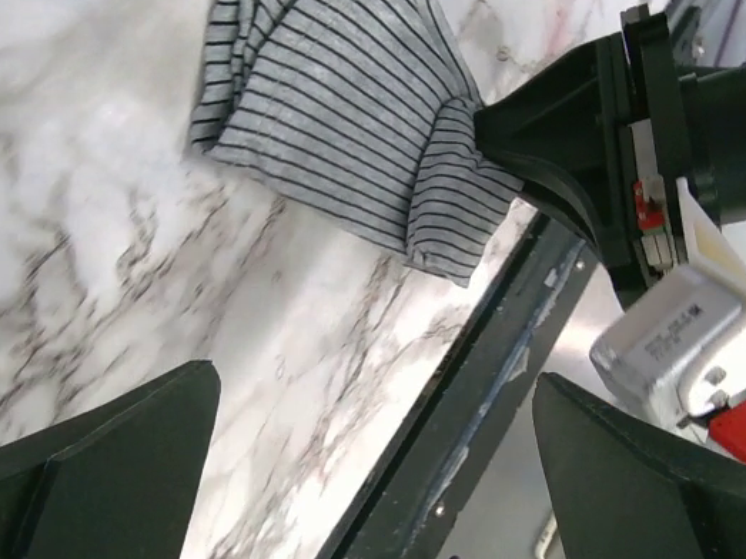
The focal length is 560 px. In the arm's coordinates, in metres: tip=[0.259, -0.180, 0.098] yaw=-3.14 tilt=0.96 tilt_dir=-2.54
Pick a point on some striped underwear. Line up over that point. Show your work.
Striped underwear: at (343, 99)
Where the gripper would land: (188, 308)
Offset right in the image ≈ 0.073 m
Offset up in the image ≈ 0.069 m
Image right, in the arm's axes = (cos(yaw), sin(yaw)) = (cos(-3.14), sin(-3.14)) = (-1.000, -0.002)
Image up, in the arm's axes = (-sin(yaw), cos(yaw)) = (0.002, -1.000)
Move = offset right × image right + offset up × image up = 0.073 × (-1.000, -0.002) + 0.069 × (0.002, -1.000) = (-0.073, -0.069) m
New position = tip + move = (0.259, -0.180) + (-0.073, -0.069) = (0.186, -0.249) m
Distance to move = √((-0.073)² + (-0.069)²) = 0.100 m
Already lined up (within 0.02 m)? 0.100 ≥ 0.02, so no
